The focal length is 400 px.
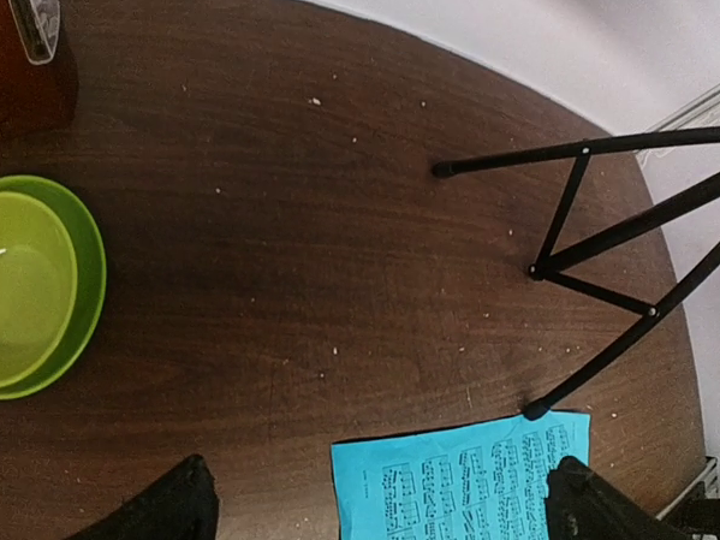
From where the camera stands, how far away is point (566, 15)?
0.472m

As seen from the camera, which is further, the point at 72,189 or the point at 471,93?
the point at 471,93

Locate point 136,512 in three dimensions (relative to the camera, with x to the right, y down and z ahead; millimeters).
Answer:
(-46, 48, 63)

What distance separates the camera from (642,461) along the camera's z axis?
424 mm

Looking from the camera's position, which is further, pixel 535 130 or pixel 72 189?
pixel 535 130

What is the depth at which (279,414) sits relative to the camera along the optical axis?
0.869 ft

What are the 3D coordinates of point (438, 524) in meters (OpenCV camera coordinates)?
(0.062, 0.209, 0.282)

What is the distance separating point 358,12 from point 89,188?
401 mm

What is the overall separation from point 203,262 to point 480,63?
503 mm

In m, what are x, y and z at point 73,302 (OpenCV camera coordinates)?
(-0.153, 0.017, 0.179)

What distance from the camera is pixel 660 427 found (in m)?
0.468

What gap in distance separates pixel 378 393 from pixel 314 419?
2.16 inches

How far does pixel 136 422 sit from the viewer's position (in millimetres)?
222

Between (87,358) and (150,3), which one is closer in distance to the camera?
(87,358)

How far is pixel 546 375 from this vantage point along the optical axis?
1.268 ft

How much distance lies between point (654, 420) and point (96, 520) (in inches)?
26.40

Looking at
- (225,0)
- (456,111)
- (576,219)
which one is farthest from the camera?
(576,219)

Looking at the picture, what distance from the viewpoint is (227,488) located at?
232 millimetres

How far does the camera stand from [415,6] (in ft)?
1.539

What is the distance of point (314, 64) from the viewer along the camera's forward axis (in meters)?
0.390

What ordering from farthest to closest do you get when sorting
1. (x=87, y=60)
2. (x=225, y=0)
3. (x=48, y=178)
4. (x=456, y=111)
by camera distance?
1. (x=456, y=111)
2. (x=225, y=0)
3. (x=87, y=60)
4. (x=48, y=178)

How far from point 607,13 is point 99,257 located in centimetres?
71.2

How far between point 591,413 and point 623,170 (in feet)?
1.693
